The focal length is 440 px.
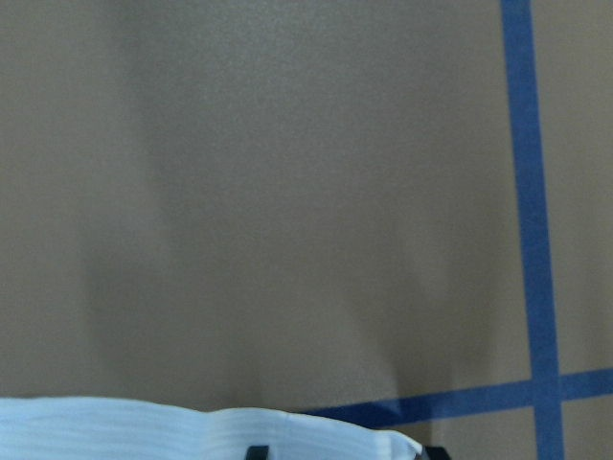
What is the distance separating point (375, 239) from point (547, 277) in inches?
2.45

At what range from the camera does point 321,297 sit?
0.155 m

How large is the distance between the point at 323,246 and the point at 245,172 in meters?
0.037

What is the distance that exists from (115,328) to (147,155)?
61mm

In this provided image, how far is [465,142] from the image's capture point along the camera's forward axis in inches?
5.96

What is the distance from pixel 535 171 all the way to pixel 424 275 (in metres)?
0.052

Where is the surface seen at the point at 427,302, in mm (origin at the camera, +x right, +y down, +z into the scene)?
(42, 26, 156)

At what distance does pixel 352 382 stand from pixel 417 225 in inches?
2.37

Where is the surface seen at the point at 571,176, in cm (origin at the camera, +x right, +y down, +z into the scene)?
(9.1, -1.8, 15.3)

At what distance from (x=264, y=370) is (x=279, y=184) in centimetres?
6.6

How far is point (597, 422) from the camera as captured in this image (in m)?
0.161

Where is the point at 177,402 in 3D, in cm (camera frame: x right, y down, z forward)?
(-4.6, 6.2, 15.7)

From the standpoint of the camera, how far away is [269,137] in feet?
0.492

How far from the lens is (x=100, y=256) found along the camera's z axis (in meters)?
0.152

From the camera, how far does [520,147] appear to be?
0.152m

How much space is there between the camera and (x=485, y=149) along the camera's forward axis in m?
0.152

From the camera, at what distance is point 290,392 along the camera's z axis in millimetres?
157

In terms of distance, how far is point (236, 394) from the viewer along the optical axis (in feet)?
0.515
